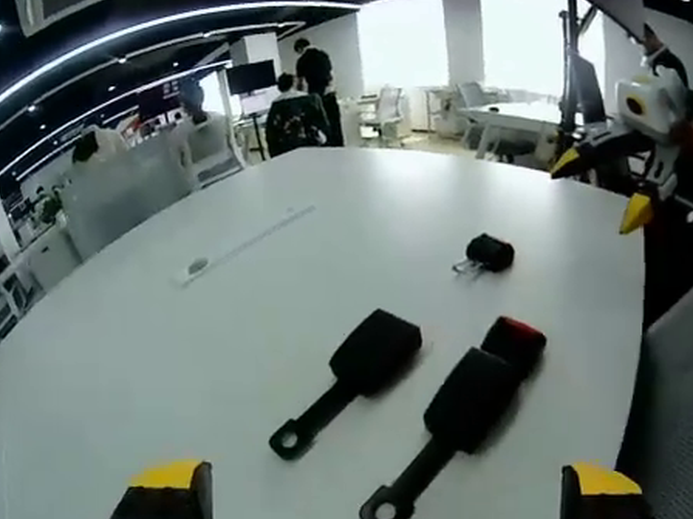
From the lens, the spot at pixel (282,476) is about 20.2 centimetres away.
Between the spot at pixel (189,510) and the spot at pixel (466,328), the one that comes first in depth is the spot at pixel (189,510).
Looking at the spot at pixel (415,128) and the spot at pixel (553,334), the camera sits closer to the spot at pixel (553,334).
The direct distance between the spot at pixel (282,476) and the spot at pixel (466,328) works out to 21.5 centimetres.
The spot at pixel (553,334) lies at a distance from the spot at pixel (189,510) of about 32.0 centimetres.
